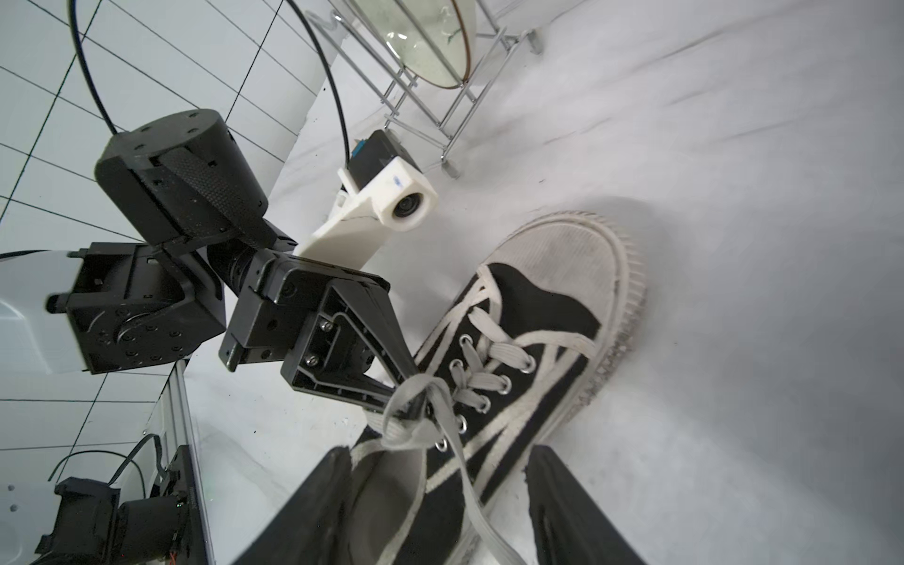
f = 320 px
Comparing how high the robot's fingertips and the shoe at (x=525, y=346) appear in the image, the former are lower.
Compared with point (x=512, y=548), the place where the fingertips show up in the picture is higher.
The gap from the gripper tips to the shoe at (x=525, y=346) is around 0.079m.
